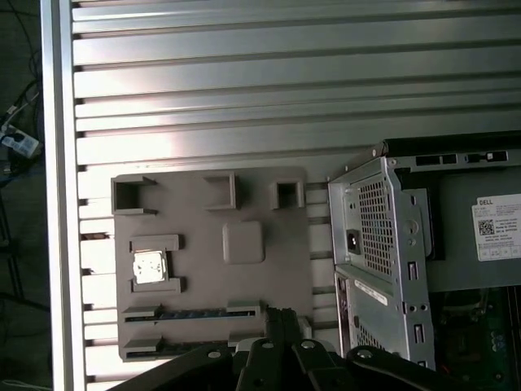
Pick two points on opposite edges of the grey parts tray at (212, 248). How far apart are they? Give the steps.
Real size ≈ 21.6 cm
Edges: (117, 267), (309, 258)
Size in the image = sqrt((309 - 117)^2 + (267 - 258)^2) = 192 px
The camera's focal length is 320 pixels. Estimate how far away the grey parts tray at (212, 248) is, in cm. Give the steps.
Depth = focal length * real size / size in the image = 320 * 21.6 / 192 = 36.0 cm
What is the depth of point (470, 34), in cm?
38.8
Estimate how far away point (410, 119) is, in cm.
38.1
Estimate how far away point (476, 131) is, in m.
0.38
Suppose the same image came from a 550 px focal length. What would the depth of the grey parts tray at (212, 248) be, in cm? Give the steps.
Depth = focal length * real size / size in the image = 550 * 21.6 / 192 = 61.9 cm
